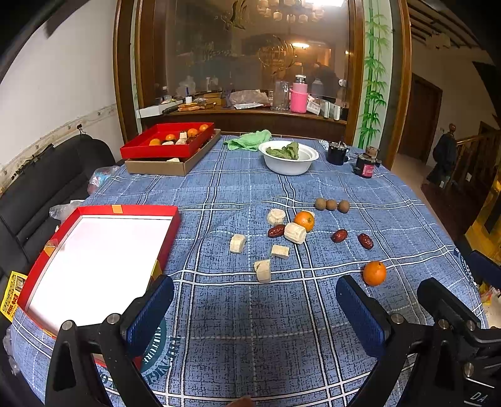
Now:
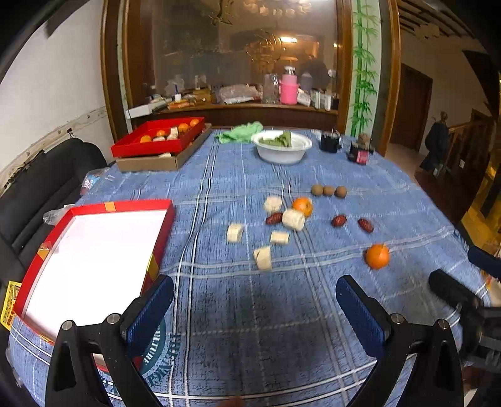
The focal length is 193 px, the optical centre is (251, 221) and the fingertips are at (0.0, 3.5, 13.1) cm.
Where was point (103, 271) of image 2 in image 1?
[108, 273]
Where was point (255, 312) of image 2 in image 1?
[252, 321]
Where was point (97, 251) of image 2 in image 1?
[102, 252]
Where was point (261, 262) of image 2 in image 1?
[261, 273]
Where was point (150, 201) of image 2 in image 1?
[156, 206]
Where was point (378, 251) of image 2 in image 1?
[375, 267]
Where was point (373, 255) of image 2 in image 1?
[370, 271]
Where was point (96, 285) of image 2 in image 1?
[100, 285]
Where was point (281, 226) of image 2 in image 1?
[283, 238]
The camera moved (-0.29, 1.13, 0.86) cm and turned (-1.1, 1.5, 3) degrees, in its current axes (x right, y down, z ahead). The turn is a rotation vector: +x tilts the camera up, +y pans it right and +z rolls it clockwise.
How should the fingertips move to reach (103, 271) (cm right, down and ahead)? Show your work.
In image 1: (108, 273)
Lens distortion: too large to triangulate
Estimated depth ~ 20.5 cm
Right of the camera ~ -20.8 cm
Down from the camera ~ 7.0 cm
Offset = (right, down, depth) - fingertips = (-20.8, 7.0, 20.5) - (0.0, 3.5, 13.1) = (-20.8, 3.5, 7.4) cm
Would the fingertips close on that exact spot? no
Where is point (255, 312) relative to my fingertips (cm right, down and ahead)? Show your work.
In image 1: (252, 321)
Lens distortion: too large to triangulate
Estimated depth ~ 18.6 cm
Right of the camera ~ 0.4 cm
Down from the camera ~ 9.5 cm
Offset = (right, down, depth) - fingertips = (0.4, 9.5, 18.6) - (0.0, 3.5, 13.1) = (0.4, 6.0, 5.5) cm
Would the fingertips close on that exact spot? no
